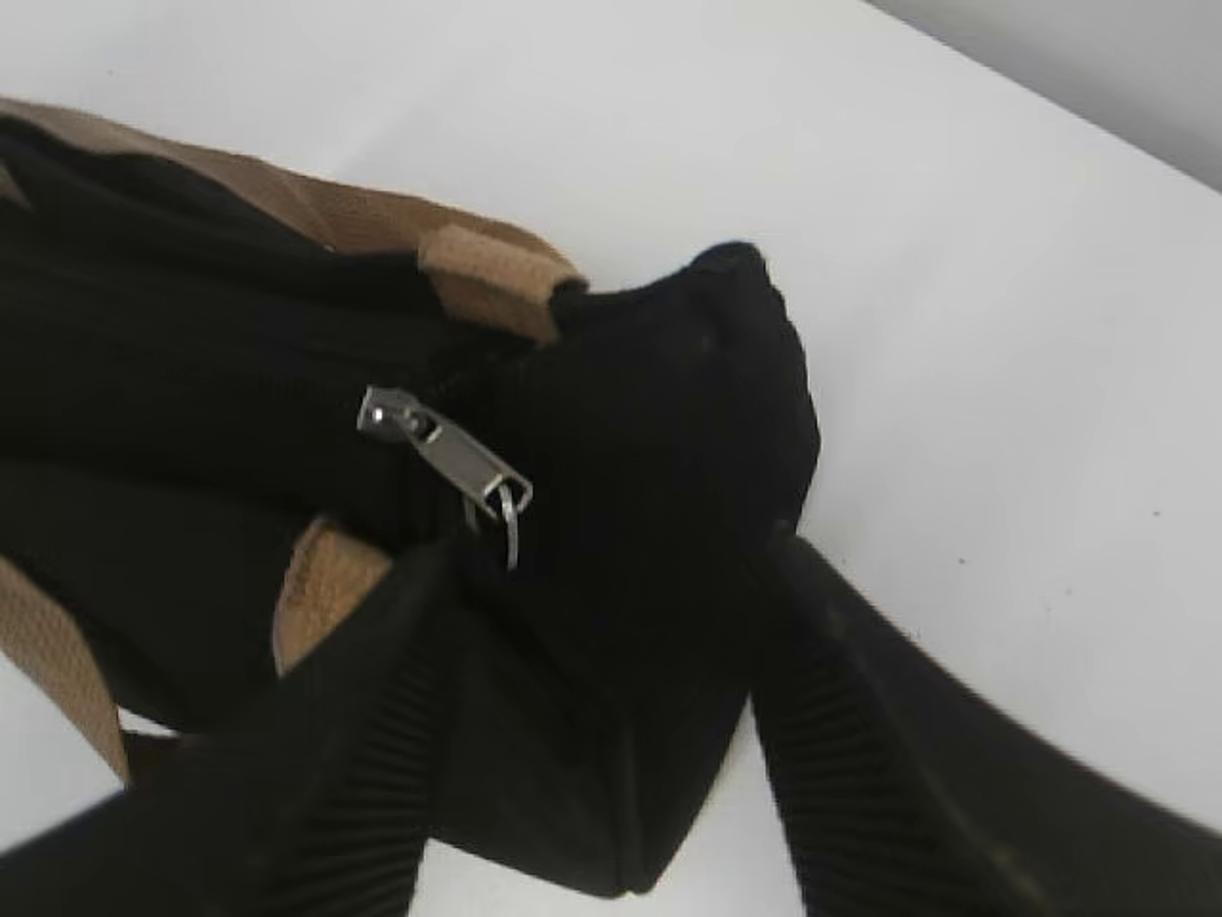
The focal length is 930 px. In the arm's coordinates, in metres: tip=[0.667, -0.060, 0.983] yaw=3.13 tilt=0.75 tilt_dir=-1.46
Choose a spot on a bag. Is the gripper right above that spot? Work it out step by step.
Bag: pixel (384, 629)
Where the gripper would land: (666, 688)
Offset right in the image ≈ -0.020 m
Offset up in the image ≈ -0.004 m
Image right, in the arm's axes = (cos(yaw), sin(yaw)) = (cos(3.13), sin(3.13)) = (-1.000, 0.012)
Image up, in the arm's axes = (-sin(yaw), cos(yaw)) = (-0.012, -1.000)
Move = offset right · image right + offset up · image up = -0.020 · (-1.000, 0.012) + (-0.004) · (-0.012, -1.000) = (0.020, 0.004) m
Goal = tip + move = (0.667, -0.060) + (0.020, 0.004) = (0.687, -0.056) m
Length of the move = √(0.020² + 0.004²) = 0.02040 m
Lined up (within 0.02 m)? 0.02040 ≥ 0.02, so no
